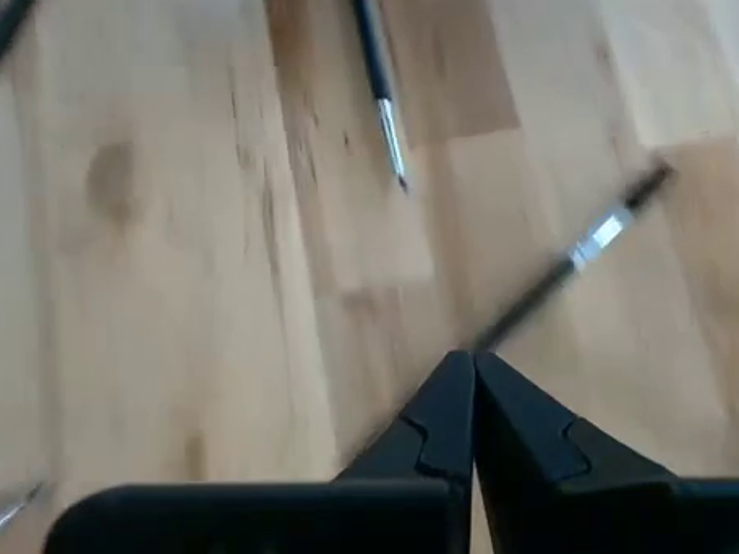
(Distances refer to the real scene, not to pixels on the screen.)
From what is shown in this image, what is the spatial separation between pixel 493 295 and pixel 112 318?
0.132 meters

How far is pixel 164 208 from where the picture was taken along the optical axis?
0.197 metres

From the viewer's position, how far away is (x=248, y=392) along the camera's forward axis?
0.181 metres

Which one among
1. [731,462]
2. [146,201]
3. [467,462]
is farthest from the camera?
[146,201]

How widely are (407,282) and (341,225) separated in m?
0.031

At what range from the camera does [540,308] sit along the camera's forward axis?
17.8 centimetres

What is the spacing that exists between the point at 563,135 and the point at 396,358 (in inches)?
4.08

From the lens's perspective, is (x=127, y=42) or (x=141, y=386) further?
(x=127, y=42)

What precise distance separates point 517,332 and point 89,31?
199 mm

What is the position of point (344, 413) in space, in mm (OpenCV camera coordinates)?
(-8, 46, 177)

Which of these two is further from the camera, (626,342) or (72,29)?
(72,29)

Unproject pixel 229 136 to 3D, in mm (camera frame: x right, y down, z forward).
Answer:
(-51, -52, 201)

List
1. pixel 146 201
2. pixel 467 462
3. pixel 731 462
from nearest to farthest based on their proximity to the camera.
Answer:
pixel 467 462 → pixel 731 462 → pixel 146 201

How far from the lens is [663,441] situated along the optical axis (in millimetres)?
165

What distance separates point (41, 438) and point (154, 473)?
1.57 inches

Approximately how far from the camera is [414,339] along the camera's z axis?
180 millimetres

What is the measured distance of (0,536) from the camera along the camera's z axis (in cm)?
17.8

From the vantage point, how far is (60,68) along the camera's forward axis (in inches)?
8.37

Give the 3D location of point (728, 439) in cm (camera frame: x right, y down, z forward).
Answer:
(12.1, 5.5, 16.3)

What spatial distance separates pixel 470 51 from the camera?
0.201 metres

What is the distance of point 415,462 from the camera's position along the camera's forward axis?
6.1 centimetres

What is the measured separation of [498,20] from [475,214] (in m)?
0.081
